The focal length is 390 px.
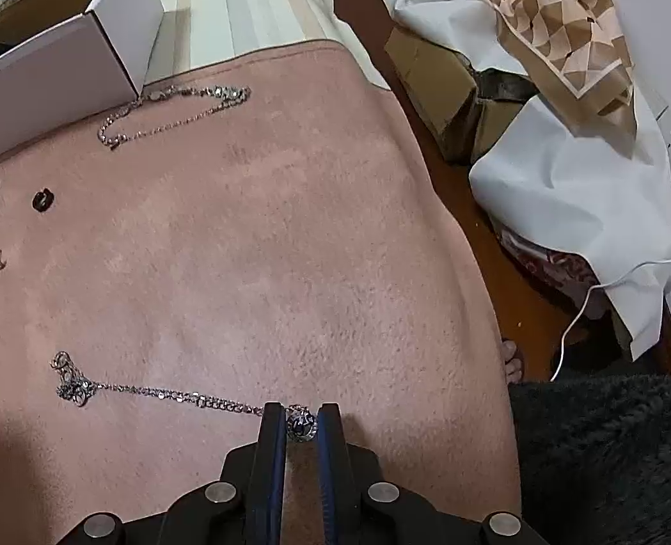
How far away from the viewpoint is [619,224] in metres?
0.440

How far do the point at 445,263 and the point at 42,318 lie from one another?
0.185 metres

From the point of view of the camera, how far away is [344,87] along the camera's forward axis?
195 mm

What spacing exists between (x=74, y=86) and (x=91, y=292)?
0.127 metres

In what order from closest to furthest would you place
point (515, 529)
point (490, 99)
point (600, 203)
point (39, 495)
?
point (515, 529)
point (39, 495)
point (600, 203)
point (490, 99)

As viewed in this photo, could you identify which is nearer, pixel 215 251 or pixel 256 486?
pixel 256 486

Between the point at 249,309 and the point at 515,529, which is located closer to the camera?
the point at 515,529

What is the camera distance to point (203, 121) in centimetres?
18.8

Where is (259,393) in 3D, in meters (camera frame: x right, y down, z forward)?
(-0.027, 0.043, 0.135)

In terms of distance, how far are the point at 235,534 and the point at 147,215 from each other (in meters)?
0.147

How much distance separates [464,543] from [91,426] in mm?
143

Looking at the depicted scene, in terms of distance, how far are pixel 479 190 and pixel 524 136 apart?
0.118 meters

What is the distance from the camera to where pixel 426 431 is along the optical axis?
0.129 m

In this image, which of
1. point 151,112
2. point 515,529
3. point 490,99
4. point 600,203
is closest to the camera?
point 515,529

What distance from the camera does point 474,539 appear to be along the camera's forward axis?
0.061 m

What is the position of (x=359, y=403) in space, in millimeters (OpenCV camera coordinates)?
(9, 46, 134)

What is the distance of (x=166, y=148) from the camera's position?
0.182 m

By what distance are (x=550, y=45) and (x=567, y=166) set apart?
8.43 inches

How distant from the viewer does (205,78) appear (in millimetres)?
203

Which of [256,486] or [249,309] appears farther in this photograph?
[249,309]

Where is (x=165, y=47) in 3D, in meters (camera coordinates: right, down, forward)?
(-0.111, -0.159, 0.221)

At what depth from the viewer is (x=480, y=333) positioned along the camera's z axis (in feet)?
0.490

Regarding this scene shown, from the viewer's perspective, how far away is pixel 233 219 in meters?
0.164
